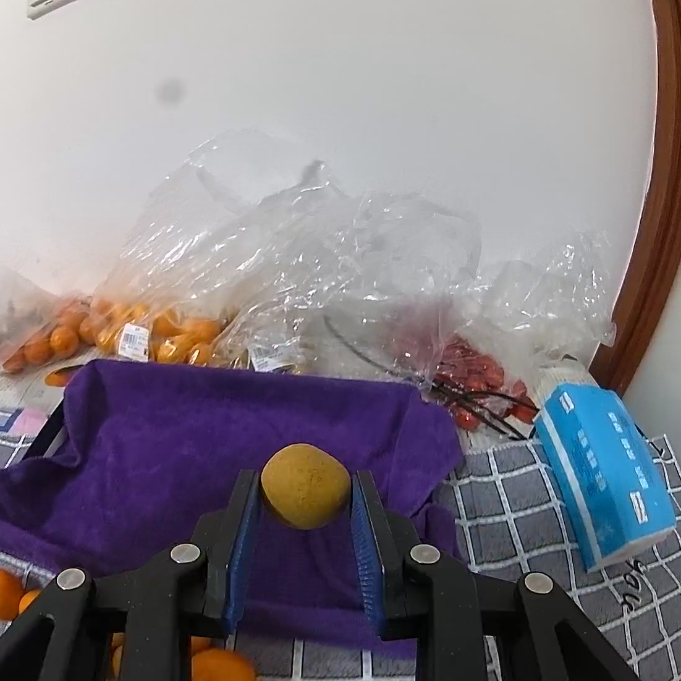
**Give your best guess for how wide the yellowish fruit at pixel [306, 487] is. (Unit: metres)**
Maybe 0.026m.

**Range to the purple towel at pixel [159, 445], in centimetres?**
Approximately 31.3cm.

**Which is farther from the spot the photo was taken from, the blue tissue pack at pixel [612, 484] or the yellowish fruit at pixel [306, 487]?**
The farther one is the blue tissue pack.

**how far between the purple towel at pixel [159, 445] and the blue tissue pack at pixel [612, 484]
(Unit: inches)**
Just about 14.5in.

